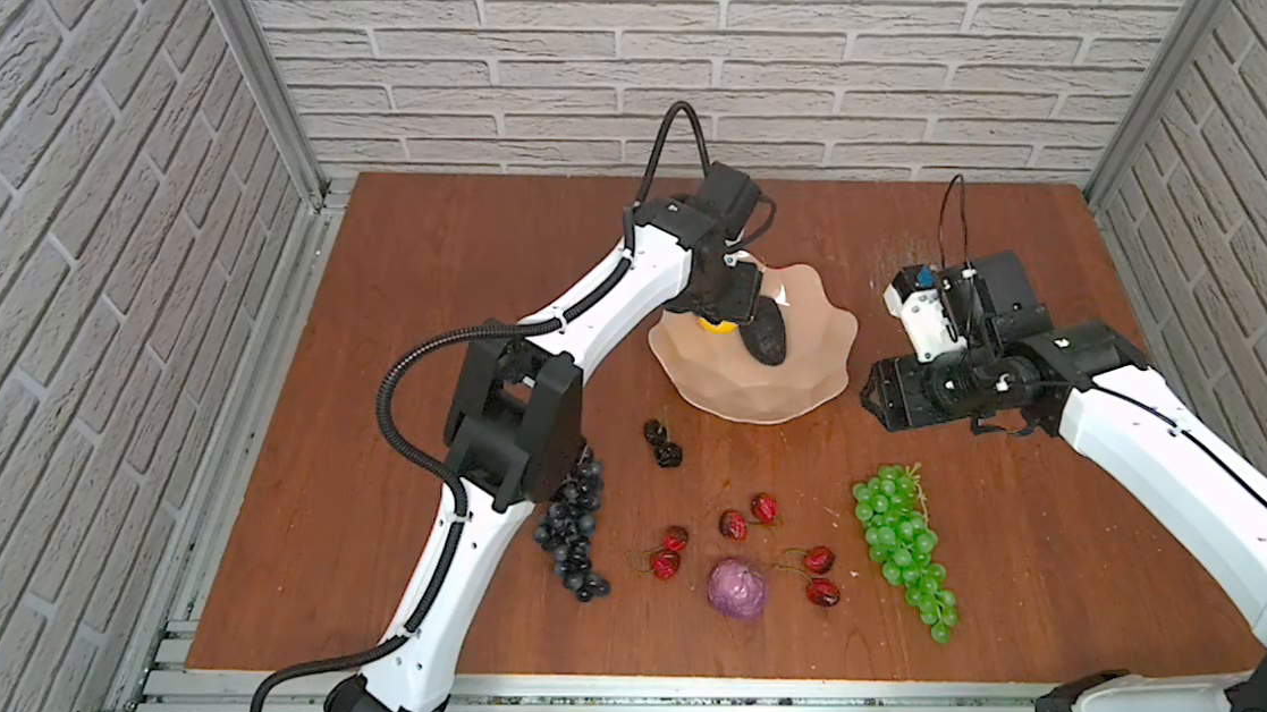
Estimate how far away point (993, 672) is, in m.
0.821
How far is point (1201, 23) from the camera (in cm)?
102.9
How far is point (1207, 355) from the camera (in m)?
1.039
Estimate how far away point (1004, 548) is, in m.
0.895
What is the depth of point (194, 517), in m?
0.951
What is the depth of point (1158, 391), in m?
0.550
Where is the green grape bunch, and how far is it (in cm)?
(893, 505), 88.4 cm
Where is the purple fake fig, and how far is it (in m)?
(737, 590), 0.819 m
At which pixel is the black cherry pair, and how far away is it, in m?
(666, 455), 0.941 m
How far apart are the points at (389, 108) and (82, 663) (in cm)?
73.9
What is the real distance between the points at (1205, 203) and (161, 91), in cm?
125.0
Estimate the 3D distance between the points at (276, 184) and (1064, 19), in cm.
110.1
